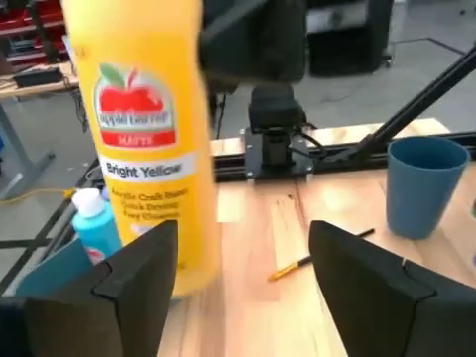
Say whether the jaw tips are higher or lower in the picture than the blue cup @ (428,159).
Lower

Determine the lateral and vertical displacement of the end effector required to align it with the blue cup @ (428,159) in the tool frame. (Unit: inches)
10.5in to the right, then 2.4in down

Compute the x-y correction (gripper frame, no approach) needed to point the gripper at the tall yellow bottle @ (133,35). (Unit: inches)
1.6in to the left, then 2.6in up

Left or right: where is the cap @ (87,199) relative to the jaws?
Left

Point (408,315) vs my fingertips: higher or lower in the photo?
Lower

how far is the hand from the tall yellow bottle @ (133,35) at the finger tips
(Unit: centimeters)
8.0cm

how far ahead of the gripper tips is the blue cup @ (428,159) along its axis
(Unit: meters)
0.308m

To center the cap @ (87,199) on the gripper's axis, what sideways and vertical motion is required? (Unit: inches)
5.9in to the left, then 3.2in down

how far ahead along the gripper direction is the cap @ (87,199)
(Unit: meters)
0.220m

